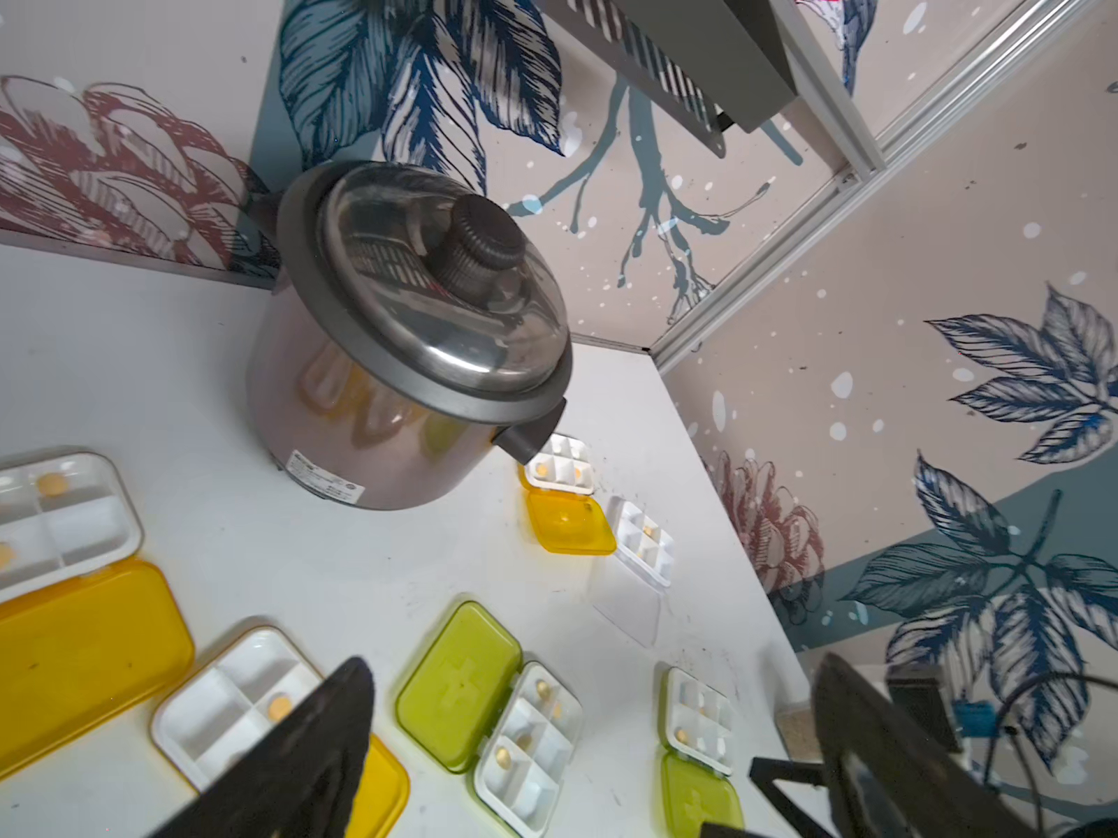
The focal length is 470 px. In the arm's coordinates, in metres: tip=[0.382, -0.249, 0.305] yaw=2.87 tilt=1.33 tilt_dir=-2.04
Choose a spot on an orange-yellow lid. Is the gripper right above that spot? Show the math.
Orange-yellow lid: at (45, 676)
Going straight down, the gripper lands at: (257, 831)
Offset right in the image ≈ -0.120 m
Offset up in the image ≈ 0.048 m
Image right, in the arm's axes = (cos(yaw), sin(yaw)) = (cos(2.87), sin(2.87)) = (-0.963, 0.268)
Image up, in the arm's axes = (-sin(yaw), cos(yaw)) = (-0.268, -0.963)
Move = offset right * image right + offset up * image up = -0.120 * (-0.963, 0.268) + 0.048 * (-0.268, -0.963) = (0.103, -0.078) m
New position = tip + move = (0.382, -0.249) + (0.103, -0.078) = (0.485, -0.327) m
Length of the move = sqrt(0.103^2 + (-0.078)^2) = 0.129 m
Lined up (within 0.02 m)? 0.129 >= 0.02, so no
